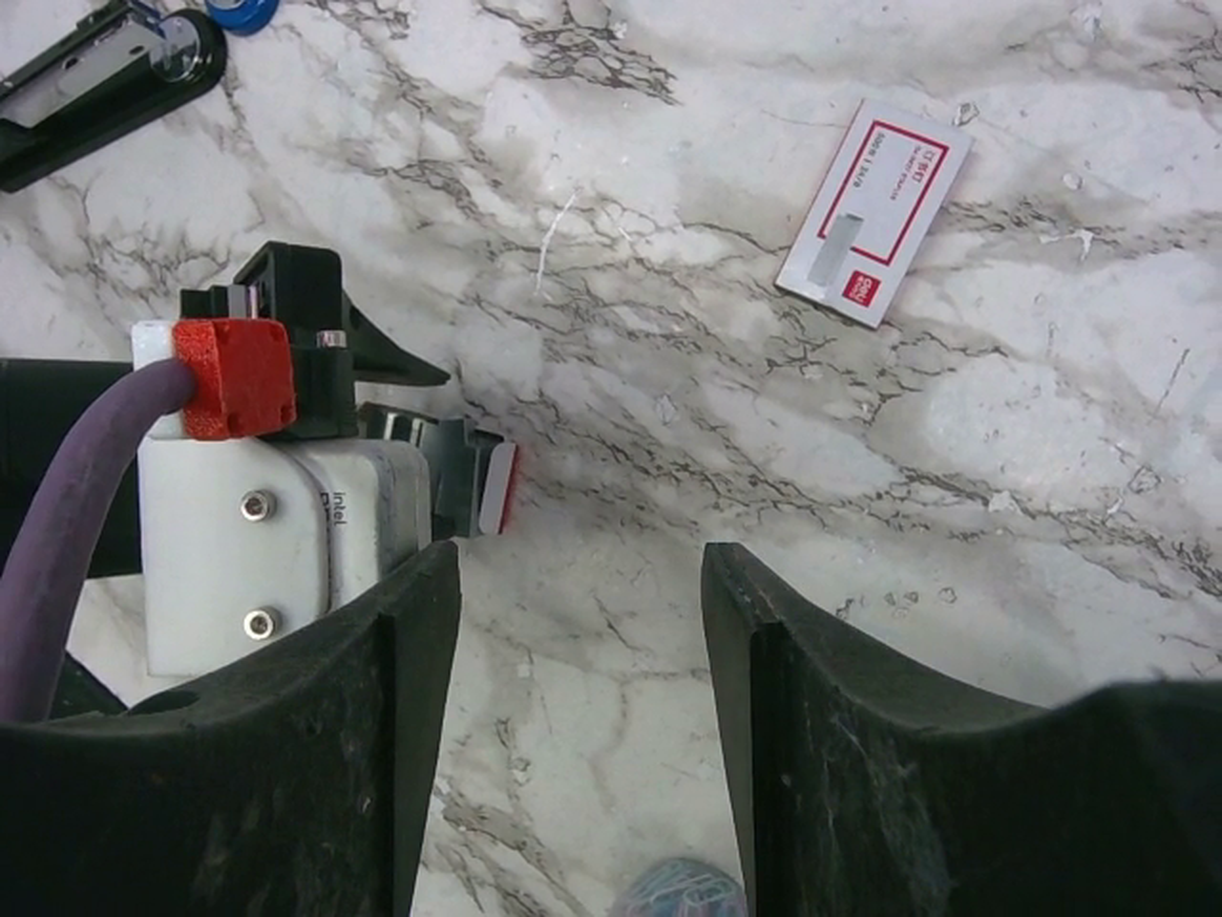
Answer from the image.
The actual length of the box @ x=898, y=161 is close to seven centimetres.
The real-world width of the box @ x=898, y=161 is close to four centimetres.
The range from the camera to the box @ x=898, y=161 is twenty-five centimetres.
